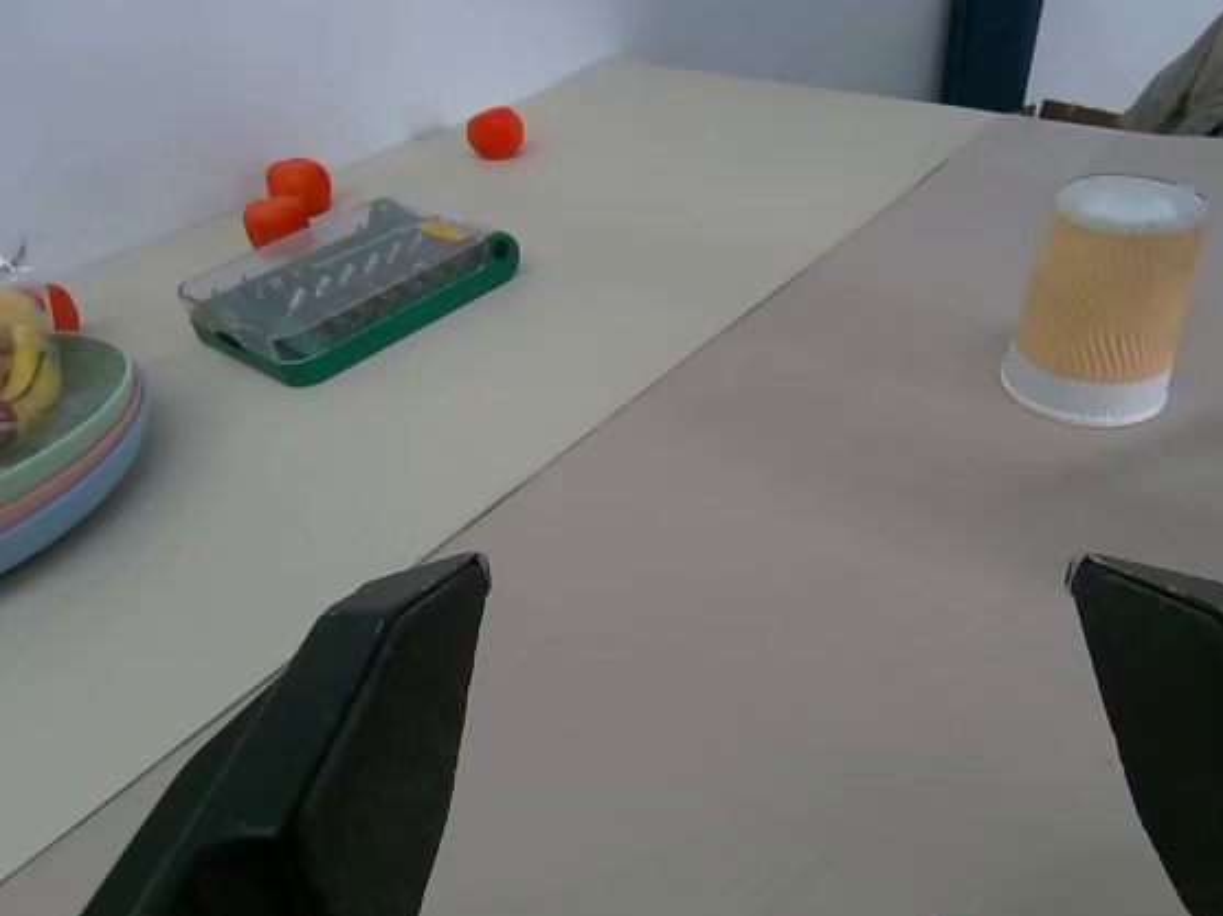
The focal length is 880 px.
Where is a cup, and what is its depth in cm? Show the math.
Position in the image: (1090, 361)
Endpoints: (1075, 422), (1132, 176)
Apparent size = sqrt((1132 - 1075)^2 + (422 - 176)^2) = 253 px
Actual size: about 10.4 cm
Depth = focal length * actual size / apparent size = 880 * 10.4 / 253 = 36.2 cm
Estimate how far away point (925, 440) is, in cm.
37.1
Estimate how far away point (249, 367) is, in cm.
45.8
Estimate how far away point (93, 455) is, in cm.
34.0
